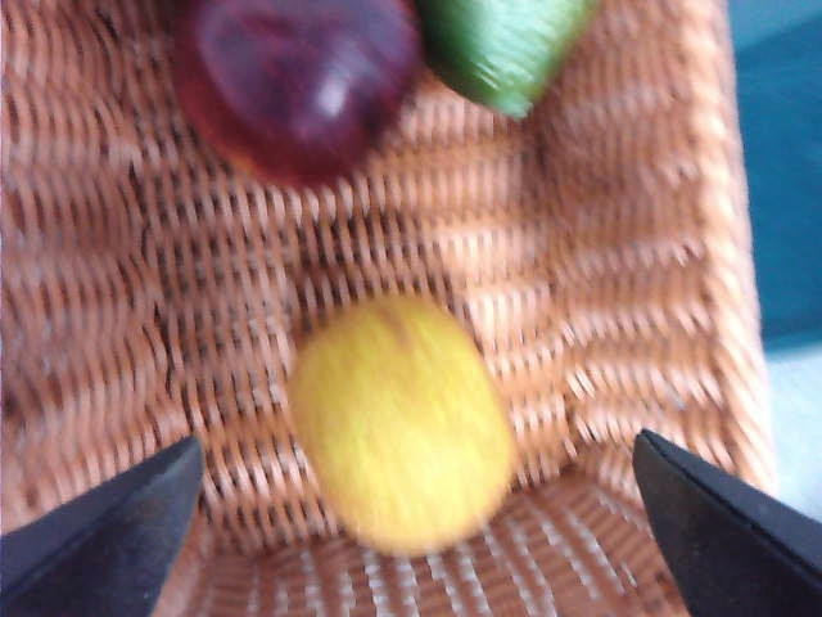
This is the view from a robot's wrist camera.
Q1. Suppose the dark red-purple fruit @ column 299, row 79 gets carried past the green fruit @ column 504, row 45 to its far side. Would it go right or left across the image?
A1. Right

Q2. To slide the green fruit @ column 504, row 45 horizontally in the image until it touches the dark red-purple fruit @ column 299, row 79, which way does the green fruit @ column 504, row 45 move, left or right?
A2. Left

